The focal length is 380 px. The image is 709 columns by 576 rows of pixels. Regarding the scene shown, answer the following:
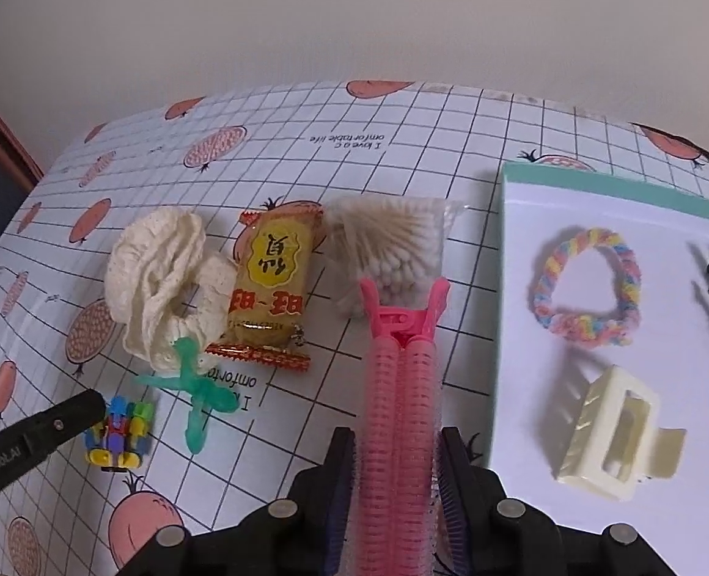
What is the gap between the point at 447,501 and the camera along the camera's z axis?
85 millimetres

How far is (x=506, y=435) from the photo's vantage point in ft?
0.495

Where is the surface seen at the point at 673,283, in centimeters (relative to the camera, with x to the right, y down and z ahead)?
(19.0, -1.1, 16.7)

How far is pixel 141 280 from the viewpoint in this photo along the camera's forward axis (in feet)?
0.623

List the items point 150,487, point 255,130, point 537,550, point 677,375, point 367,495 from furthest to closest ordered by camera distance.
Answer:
1. point 255,130
2. point 150,487
3. point 677,375
4. point 367,495
5. point 537,550

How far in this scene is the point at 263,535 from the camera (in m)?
0.065

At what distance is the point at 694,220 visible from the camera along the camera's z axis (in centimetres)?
17.6

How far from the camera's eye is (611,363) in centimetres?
15.5

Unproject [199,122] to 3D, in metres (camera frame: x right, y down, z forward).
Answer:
(-0.192, -0.208, 0.405)

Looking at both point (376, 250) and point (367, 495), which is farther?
point (376, 250)

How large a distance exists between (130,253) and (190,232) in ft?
0.162

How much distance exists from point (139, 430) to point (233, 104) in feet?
1.245

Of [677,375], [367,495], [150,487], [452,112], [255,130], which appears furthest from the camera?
[255,130]

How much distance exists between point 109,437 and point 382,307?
0.532ft

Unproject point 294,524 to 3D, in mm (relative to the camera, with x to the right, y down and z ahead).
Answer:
(-14, 51, 70)

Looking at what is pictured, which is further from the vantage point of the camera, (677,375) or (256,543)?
(677,375)

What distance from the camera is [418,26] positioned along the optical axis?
11.93 inches

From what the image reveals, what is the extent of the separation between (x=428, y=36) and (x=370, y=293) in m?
0.316

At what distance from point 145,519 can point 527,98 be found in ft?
1.444

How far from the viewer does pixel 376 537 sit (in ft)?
0.301

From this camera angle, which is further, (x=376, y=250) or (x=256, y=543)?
(x=376, y=250)

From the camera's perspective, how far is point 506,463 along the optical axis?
144 millimetres

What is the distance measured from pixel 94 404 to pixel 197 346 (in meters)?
0.071
